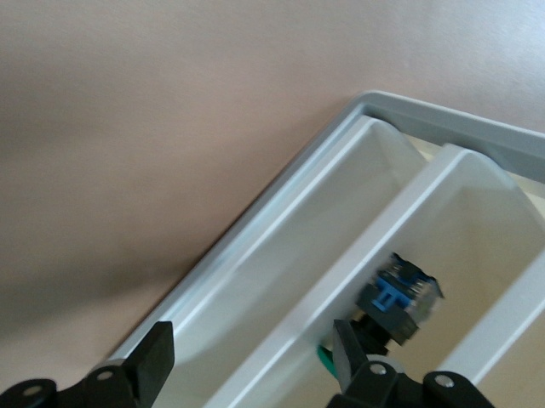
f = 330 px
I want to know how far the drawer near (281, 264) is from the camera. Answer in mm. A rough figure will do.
247 mm
